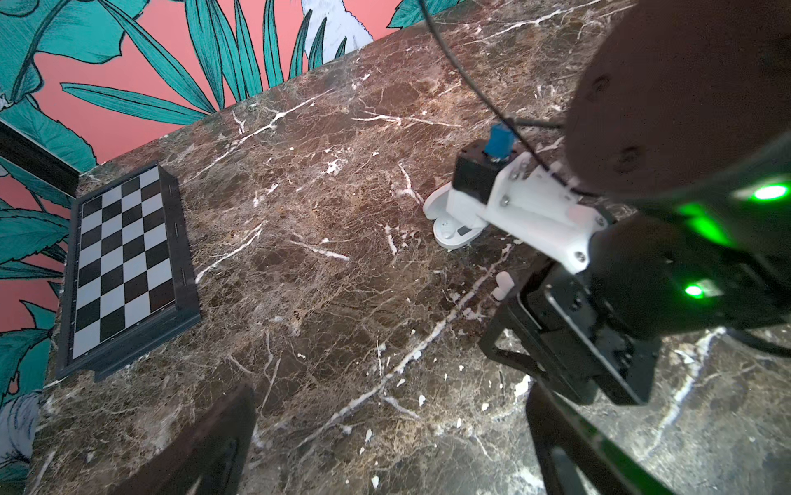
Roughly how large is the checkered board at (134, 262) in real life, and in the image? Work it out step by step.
Physical size ~ 24.8 cm
Edge pixels: (127, 361), (142, 169)
Apparent size = sqrt((142 - 127)**2 + (361 - 169)**2) = 193 px
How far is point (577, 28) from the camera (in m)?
0.461
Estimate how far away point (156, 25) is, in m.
0.422
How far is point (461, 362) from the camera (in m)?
0.262
